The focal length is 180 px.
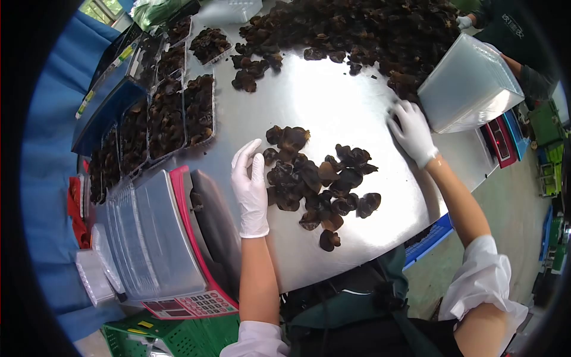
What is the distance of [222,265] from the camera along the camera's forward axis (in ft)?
1.05

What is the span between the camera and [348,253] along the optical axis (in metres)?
0.32

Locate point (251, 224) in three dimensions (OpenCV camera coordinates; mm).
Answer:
(-76, 70, 285)

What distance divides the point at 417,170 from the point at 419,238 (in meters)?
0.88

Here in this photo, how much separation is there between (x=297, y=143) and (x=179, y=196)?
0.791ft

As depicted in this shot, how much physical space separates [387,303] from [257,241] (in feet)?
0.87

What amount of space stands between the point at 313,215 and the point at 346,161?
0.382 ft

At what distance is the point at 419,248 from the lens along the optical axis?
0.90 metres

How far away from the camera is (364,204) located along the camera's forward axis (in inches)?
12.95

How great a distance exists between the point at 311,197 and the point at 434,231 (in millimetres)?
1106

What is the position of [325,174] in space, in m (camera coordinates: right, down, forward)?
(0.047, -0.013, 0.318)

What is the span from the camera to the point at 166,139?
315mm

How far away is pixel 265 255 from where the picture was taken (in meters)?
0.29

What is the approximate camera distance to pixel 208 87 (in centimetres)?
36.3

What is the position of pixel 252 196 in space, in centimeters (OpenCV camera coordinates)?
(-7.2, 2.3, 27.8)

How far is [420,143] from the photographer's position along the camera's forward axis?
0.29m

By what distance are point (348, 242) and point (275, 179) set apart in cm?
18.0

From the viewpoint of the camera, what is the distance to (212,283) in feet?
0.83
